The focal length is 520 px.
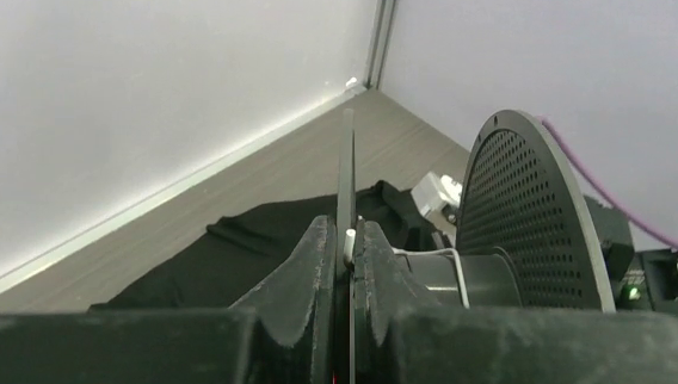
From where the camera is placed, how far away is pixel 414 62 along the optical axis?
102.1 centimetres

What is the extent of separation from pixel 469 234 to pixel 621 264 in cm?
21.9

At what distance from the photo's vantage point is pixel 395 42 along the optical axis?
3.384 feet

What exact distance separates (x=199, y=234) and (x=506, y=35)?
1.955 ft

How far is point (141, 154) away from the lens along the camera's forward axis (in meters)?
0.778

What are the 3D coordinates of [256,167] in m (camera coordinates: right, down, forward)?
(-0.144, -0.043, 0.900)

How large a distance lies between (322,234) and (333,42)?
88.0cm

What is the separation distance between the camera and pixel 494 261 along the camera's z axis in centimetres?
18.7

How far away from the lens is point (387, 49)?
1055mm

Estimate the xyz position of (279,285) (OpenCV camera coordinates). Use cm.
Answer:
(-1.0, 1.6, 9.3)

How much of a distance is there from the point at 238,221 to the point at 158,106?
8.06 inches

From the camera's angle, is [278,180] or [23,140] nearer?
[23,140]

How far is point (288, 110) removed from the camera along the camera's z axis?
97.9 centimetres

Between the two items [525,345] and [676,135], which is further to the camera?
[676,135]

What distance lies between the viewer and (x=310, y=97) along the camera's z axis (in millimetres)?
1011

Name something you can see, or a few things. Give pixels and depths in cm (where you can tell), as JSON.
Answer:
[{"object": "white cable", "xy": [458, 266]}, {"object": "perforated flange", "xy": [531, 210], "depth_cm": 16.5}]

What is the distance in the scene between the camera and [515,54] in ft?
2.808

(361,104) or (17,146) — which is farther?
(361,104)
